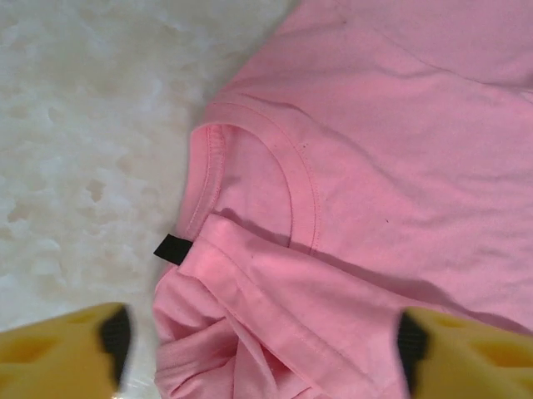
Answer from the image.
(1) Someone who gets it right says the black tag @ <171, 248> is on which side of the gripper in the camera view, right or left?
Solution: left
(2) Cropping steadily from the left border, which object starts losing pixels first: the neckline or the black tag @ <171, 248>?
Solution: the black tag
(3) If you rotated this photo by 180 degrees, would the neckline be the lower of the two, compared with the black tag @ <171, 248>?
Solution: yes
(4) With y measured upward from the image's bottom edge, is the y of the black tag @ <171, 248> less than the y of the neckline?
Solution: yes
